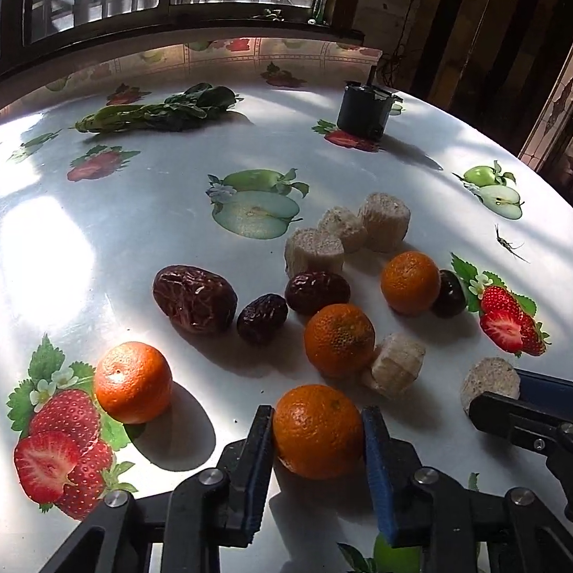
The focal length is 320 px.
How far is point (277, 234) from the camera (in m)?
0.195
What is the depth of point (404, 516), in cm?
6.7
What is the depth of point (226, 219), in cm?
19.4
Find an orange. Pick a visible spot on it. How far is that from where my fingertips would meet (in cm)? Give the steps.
Where the fingertips would meet: at (318, 414), depth ≈ 13.1 cm
Orange: at (319, 432), depth ≈ 10.0 cm
Forward = object depth - fingertip depth = 10.0 - 13.1 = -3.1 cm
Right of the fingertips ≈ 0.0 cm
Down from the fingertips ≈ -0.2 cm
Distance = √(forward² + right² + down²) = √((-3.1)² + 0.0² + (-0.2)²) = 3.1 cm
